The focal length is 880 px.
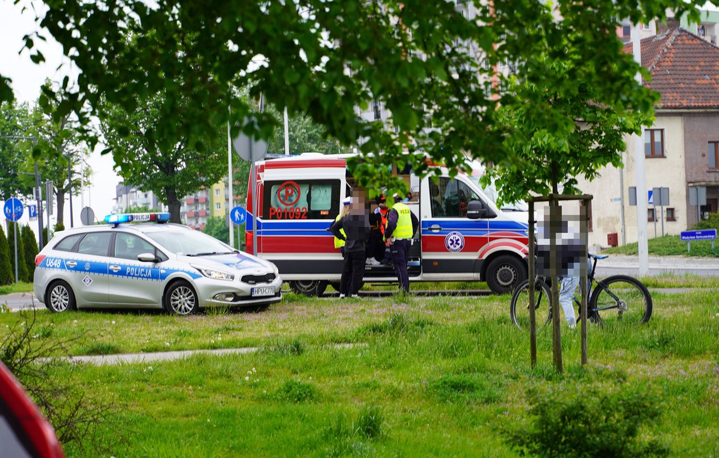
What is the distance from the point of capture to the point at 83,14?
4047 millimetres

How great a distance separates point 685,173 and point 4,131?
52751 mm

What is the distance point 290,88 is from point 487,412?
12.4 ft

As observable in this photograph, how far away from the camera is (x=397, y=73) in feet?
10.4

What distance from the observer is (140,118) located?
1970 inches

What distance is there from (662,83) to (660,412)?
145 feet

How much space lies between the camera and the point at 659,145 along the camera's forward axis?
44375 mm

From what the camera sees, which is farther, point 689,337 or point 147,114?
point 147,114

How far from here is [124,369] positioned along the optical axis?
863 centimetres

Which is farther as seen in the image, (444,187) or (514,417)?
(444,187)

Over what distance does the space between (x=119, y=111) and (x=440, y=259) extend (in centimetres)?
1975

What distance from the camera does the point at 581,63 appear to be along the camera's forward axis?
4.16 meters

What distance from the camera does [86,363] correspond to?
915 centimetres

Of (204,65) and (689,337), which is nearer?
(204,65)

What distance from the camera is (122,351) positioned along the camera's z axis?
10.4 meters

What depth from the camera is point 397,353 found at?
9078 mm

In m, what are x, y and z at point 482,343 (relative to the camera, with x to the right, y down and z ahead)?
(1.29, 1.20, 9.23)

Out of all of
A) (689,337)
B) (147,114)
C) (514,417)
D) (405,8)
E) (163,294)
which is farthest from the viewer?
(147,114)

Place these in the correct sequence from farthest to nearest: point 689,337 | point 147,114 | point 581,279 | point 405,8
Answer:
point 147,114, point 689,337, point 581,279, point 405,8

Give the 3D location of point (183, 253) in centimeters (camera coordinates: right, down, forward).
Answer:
(-303, 42, 1519)

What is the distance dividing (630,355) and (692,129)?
38.7m

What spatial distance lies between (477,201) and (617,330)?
7003 mm

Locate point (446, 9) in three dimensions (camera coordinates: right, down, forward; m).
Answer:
(0.35, -0.88, 3.52)
